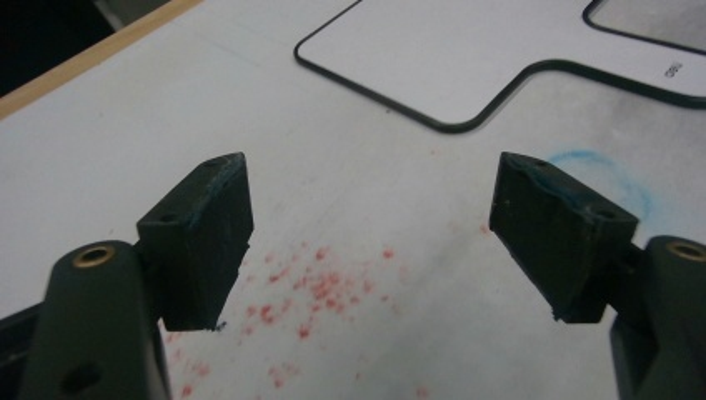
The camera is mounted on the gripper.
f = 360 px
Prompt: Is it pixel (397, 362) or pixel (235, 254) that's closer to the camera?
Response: pixel (235, 254)

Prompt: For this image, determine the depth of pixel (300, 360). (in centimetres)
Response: 14.8 cm

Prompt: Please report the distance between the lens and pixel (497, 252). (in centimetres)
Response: 15.9 cm

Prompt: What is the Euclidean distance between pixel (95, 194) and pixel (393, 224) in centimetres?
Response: 19.2 cm

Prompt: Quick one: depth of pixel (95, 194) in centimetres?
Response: 22.9 cm

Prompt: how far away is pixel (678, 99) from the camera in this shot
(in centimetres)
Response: 18.4 cm

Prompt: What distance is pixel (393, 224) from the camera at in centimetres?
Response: 17.7 cm

